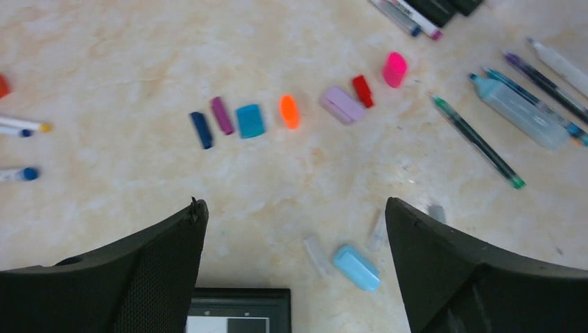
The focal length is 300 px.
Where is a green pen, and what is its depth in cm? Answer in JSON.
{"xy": [505, 170], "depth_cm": 28.1}
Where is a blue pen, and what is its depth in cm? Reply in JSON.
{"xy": [521, 90], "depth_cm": 29.0}
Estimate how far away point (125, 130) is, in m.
0.335
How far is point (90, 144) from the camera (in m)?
0.337
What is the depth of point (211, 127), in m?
0.325
